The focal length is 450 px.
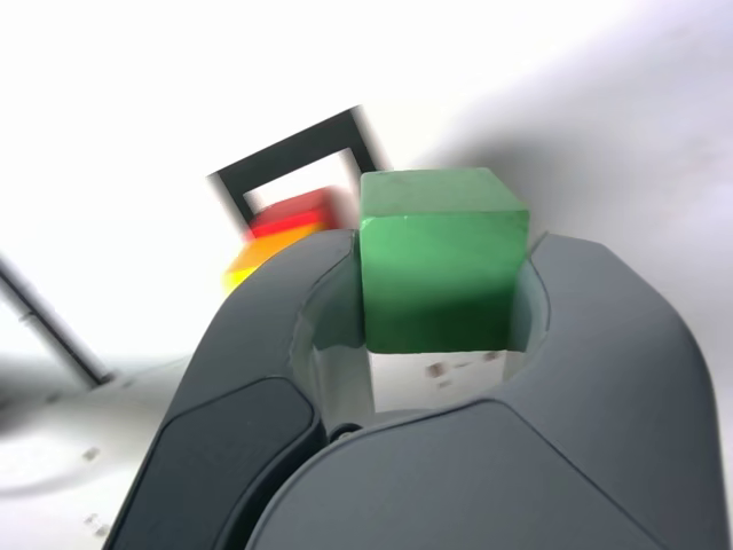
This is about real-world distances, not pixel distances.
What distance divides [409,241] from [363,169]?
0.164 meters

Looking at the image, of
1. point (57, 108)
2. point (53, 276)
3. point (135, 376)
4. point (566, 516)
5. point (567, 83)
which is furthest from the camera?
point (135, 376)

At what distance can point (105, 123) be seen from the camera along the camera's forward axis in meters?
0.254

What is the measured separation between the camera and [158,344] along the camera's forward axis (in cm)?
32.6

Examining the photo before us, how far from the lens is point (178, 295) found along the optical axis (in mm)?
305

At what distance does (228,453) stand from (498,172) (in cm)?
22.2

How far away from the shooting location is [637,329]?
7.2cm

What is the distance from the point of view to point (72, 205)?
28.0 cm

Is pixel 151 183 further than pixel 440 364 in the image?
No

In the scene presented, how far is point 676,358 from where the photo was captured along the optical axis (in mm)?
67

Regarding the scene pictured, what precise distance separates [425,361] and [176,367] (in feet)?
0.608

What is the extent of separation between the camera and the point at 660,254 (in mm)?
261

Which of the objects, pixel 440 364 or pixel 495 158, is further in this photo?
pixel 440 364

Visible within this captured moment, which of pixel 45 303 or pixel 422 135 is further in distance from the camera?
pixel 45 303

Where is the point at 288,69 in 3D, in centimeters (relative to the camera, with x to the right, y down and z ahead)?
(-3.9, -10.8, 23.2)

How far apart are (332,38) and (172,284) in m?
0.186

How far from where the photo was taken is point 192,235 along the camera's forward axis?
282mm

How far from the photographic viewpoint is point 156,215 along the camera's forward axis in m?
0.278

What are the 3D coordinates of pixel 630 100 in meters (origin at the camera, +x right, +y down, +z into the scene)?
(0.136, -0.089, 0.225)

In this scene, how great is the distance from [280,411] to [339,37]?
20.9cm

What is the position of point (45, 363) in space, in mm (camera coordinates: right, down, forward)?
(-249, 69, 346)

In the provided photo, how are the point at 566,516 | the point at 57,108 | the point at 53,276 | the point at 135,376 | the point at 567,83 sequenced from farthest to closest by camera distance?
1. the point at 135,376
2. the point at 53,276
3. the point at 57,108
4. the point at 567,83
5. the point at 566,516

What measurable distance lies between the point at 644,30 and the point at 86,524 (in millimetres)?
600
